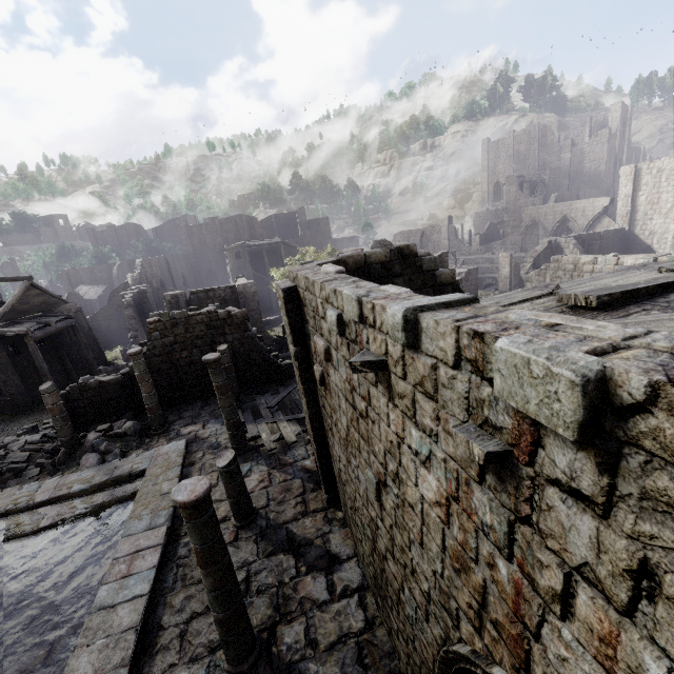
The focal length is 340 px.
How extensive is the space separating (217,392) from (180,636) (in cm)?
668

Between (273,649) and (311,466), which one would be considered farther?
(311,466)

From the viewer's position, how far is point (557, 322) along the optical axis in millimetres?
2137

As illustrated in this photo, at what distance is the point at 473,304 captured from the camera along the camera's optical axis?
9.93 ft

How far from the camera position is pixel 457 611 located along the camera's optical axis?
331 cm

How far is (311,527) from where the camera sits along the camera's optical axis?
9.30 meters

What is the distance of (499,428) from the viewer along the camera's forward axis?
213 centimetres

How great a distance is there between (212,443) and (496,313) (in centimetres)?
1364

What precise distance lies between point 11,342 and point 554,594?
3116 cm

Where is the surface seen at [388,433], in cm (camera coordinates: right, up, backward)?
(65, -122, -426)

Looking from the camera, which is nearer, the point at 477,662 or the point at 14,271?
the point at 477,662

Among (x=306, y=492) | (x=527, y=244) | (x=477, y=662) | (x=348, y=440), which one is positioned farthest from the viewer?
(x=527, y=244)

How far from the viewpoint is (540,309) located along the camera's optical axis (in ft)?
15.9

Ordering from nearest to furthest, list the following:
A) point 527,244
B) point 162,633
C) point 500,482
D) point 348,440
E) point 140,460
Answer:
point 500,482 < point 348,440 < point 162,633 < point 140,460 < point 527,244

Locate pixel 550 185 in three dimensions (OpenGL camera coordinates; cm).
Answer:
(3356, 2378, -5303)

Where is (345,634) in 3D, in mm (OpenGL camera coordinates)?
(180, -5976, -6770)

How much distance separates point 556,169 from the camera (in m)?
53.4

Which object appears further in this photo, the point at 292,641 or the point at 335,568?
the point at 335,568

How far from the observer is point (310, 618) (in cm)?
712

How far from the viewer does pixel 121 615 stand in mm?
7305

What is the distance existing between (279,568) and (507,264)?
3201 cm

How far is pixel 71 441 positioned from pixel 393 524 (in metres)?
15.4

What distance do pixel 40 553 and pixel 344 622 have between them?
9490 mm
